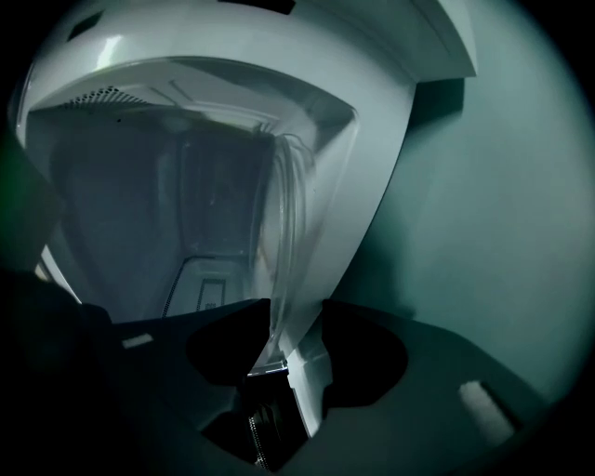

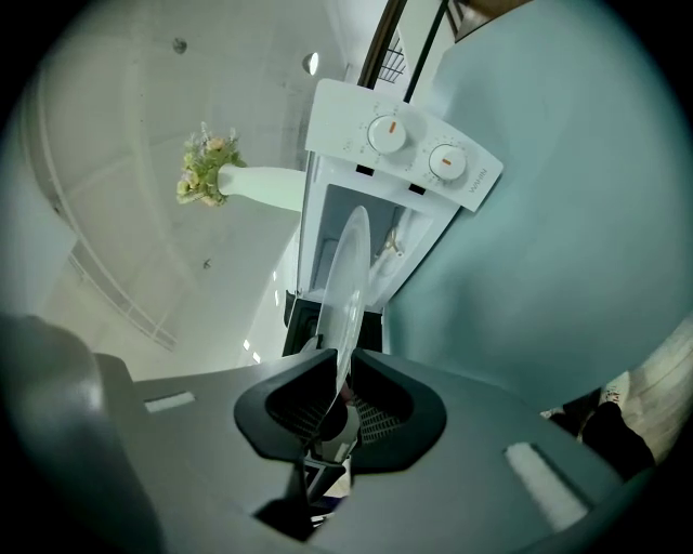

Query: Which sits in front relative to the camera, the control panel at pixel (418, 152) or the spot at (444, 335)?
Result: The control panel at pixel (418, 152)
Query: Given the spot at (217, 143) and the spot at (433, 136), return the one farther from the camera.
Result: The spot at (217, 143)
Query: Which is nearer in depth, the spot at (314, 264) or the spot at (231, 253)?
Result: The spot at (314, 264)
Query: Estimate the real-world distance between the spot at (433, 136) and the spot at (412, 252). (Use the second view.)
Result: About 20.2 centimeters
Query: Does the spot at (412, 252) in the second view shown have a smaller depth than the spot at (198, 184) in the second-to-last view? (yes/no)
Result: No
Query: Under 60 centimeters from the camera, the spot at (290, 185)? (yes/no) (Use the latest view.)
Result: Yes
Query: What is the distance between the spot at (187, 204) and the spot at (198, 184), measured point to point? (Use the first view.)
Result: About 4.5 centimeters
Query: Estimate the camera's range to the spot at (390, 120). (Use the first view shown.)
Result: About 4.9 centimeters
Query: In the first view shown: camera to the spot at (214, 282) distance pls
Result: About 27.5 centimeters
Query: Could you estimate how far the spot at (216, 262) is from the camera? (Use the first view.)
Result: About 31.2 centimeters
